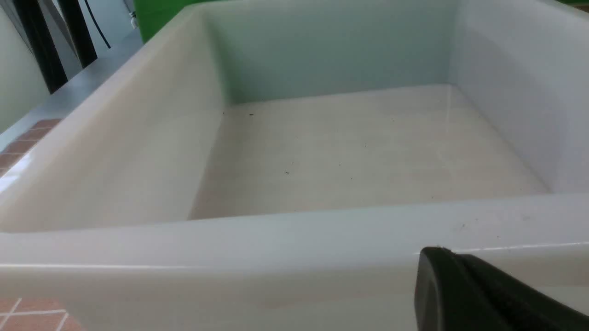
sensor-to-big white bin located at (276, 238) distance: 14.8 cm
sensor-to-point (534, 61) distance: 38.9 cm
estimated 3D distance, the big white bin located at (276, 238) to point (367, 177): 27.1 cm
depth at point (428, 235): 14.2 cm
depth of point (261, 179): 41.2 cm
camera depth of point (460, 15): 54.7 cm
point (568, 112) depth (from camera): 34.2 cm
lens-to-point (367, 177) distance: 40.7 cm
